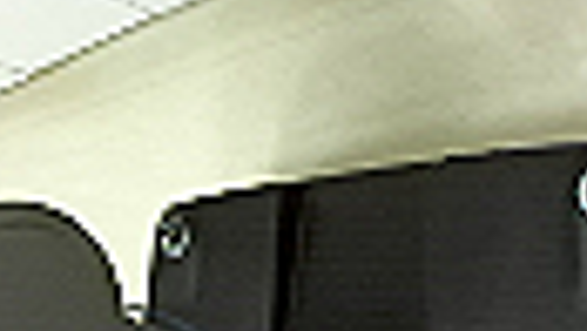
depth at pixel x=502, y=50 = 35 in
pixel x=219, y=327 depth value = 30 in
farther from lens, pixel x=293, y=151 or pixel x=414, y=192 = pixel x=293, y=151
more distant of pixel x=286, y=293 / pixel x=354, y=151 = pixel x=354, y=151
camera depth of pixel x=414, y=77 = 38 in
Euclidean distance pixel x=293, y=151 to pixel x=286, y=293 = 16 in
